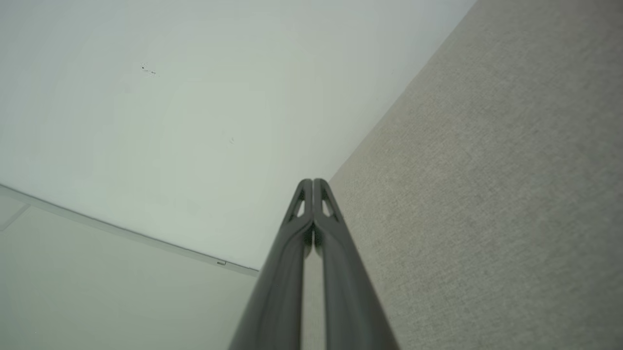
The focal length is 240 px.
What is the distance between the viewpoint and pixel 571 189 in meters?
0.14

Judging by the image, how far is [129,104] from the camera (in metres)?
0.66

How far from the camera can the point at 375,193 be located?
1.034 feet

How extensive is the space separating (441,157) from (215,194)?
2.510 feet

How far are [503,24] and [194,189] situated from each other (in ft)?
2.89

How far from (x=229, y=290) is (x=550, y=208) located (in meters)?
1.17

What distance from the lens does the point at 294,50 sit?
0.54 metres

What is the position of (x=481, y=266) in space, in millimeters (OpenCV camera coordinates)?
(122, 68, 164)

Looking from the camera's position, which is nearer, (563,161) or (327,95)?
(563,161)

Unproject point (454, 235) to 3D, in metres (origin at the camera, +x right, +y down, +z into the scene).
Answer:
(0.118, 0.053, 0.192)

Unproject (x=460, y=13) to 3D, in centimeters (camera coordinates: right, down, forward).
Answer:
(30.7, -32.3, 47.0)

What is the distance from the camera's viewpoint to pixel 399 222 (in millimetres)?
251

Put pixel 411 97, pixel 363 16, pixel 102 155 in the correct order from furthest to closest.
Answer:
1. pixel 102 155
2. pixel 363 16
3. pixel 411 97

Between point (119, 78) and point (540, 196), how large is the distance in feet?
2.81

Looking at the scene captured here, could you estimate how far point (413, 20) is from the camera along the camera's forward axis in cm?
48.8

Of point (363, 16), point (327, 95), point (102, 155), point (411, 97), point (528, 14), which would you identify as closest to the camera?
point (528, 14)

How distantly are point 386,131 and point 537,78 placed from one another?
0.20 metres

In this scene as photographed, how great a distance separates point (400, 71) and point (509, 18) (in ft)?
1.06

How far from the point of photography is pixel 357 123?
633mm

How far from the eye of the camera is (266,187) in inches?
31.41

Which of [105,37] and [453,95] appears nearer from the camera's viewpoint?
[453,95]

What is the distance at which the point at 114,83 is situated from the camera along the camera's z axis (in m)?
0.63

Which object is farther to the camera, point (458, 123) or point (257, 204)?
point (257, 204)
